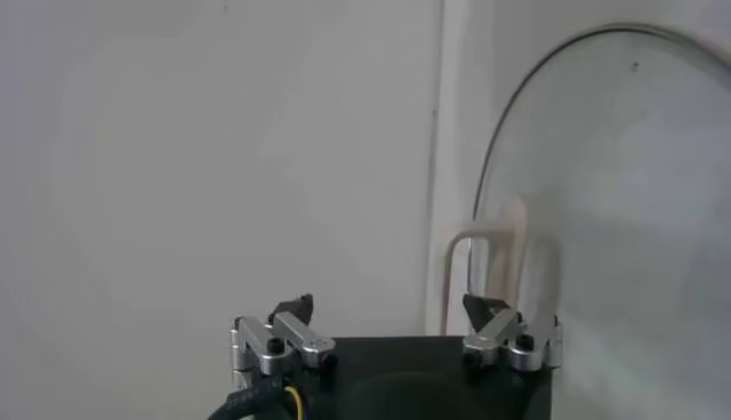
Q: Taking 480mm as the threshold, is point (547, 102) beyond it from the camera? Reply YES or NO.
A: NO
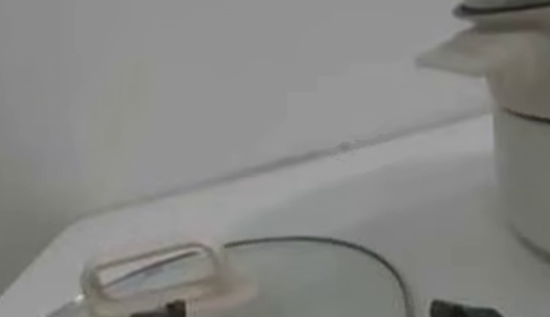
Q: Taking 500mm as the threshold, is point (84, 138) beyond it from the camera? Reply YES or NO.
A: YES
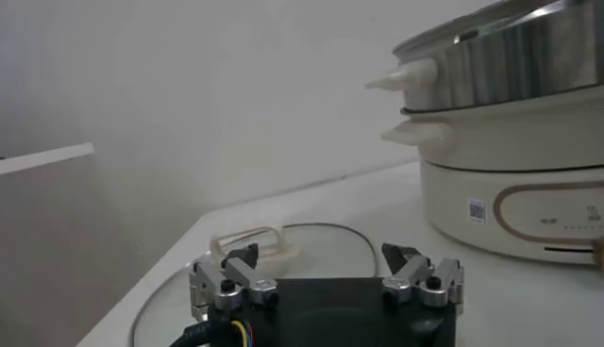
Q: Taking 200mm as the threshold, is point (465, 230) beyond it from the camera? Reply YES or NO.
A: YES
